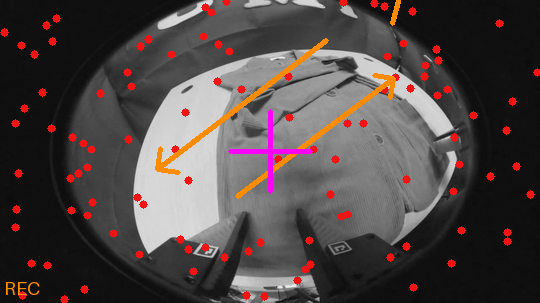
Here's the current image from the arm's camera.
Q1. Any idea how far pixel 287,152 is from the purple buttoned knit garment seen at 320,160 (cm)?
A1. 4.6cm

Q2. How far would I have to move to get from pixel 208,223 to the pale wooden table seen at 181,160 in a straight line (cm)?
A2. 15.5cm

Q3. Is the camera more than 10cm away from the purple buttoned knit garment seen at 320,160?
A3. Yes

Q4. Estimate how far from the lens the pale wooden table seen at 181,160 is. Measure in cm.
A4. 23.4cm

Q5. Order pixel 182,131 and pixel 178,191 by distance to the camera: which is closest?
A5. Pixel 178,191

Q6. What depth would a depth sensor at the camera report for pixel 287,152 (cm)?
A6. 18.3cm

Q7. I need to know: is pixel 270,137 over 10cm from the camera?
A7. Yes

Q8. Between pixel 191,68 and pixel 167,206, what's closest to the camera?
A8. Pixel 167,206

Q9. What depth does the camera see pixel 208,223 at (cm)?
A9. 16.5cm

